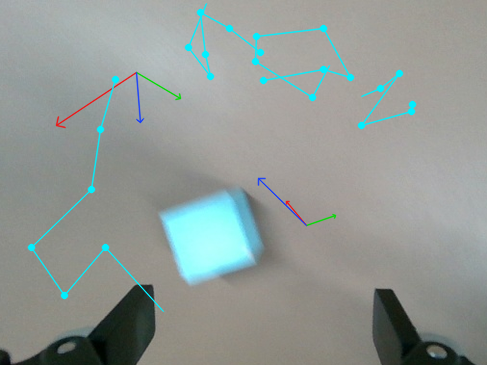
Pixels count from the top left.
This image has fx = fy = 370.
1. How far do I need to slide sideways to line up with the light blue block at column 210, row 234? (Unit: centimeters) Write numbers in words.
Left: five centimetres
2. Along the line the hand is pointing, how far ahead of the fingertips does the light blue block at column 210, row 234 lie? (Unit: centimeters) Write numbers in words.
Fifteen centimetres
